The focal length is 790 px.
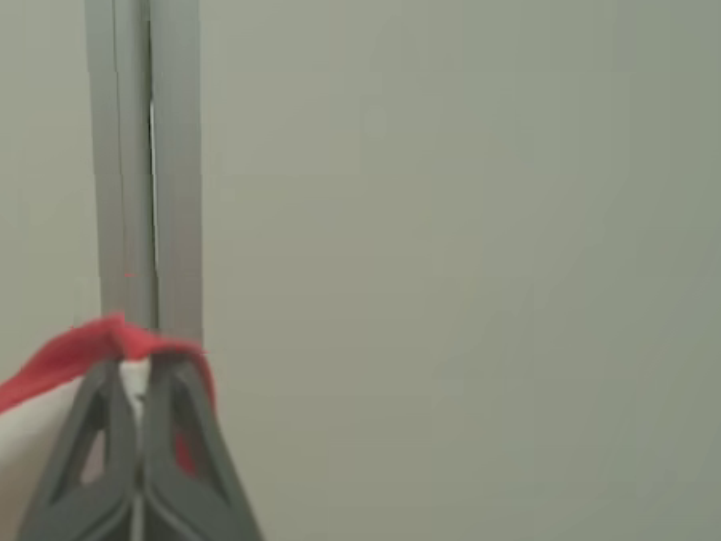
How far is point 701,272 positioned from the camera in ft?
1.608

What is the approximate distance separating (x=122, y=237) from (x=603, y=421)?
0.311 m

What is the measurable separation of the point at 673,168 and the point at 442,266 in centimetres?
12.5

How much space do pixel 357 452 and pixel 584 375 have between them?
0.139m

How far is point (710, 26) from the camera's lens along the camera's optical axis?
462 millimetres

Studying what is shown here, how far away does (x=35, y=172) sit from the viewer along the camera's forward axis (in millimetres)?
500

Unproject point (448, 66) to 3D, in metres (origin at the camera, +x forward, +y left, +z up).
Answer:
(0.471, -0.045, 0.112)

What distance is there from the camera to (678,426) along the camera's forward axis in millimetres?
510

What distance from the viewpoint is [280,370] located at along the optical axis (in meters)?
0.517

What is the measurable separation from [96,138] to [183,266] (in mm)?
101

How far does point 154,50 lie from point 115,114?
0.047 m

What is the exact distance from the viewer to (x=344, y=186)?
19.25 inches

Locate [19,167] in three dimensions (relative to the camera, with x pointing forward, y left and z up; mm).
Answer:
(500, 226, 72)

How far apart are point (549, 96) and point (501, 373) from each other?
0.159 m

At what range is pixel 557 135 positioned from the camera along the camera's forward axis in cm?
47.7

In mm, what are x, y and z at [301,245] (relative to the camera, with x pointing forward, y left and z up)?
(498, 37, 16)

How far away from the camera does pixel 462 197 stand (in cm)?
48.7

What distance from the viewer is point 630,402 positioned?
508 mm
